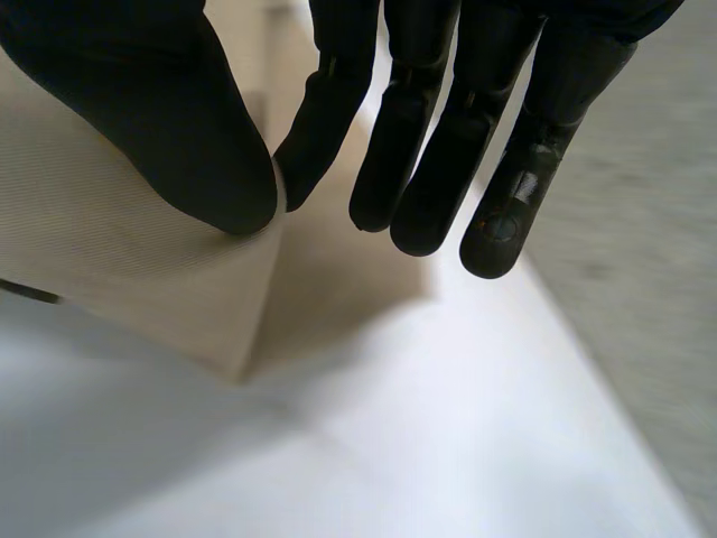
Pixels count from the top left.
How far away from the viewer does the spot at column 409, row 376 sit? Round it. Write numbers in words.
twenty-eight centimetres
What's the range from the camera to the spot at column 504, row 298? Round it. Write numbers in words.
forty-seven centimetres
Can you tell me which is farther away, the spot at column 635, row 485 or the spot at column 424, row 479?
the spot at column 635, row 485
What is the true 3D distance from the spot at column 585, row 156 to the spot at column 424, row 479? Round it. Write numbers in words.
fifty-one centimetres
Am I right that the spot at column 378, row 517 is closer to the camera than the spot at column 270, row 488, or not?
no
